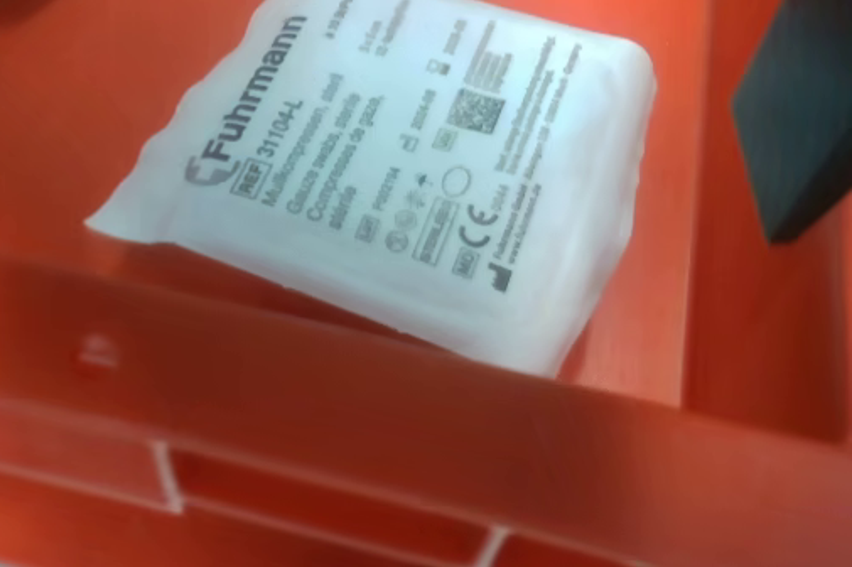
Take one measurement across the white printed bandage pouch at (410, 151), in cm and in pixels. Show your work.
Physical span: about 8.2 cm
Edges: (202, 81), (632, 227)
Span in the image = sqrt((632 - 202)^2 + (227 - 81)^2) = 454 px
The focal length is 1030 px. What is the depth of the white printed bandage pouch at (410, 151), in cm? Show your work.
Distance = focal length * physical span / span in the image = 1030 * 8.2 / 454 = 18.6 cm
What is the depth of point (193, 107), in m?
0.190
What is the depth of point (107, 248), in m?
0.196
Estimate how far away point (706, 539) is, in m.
0.091
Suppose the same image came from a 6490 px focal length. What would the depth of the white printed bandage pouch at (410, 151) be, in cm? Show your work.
Distance = focal length * physical span / span in the image = 6490 * 8.2 / 454 = 117.2 cm
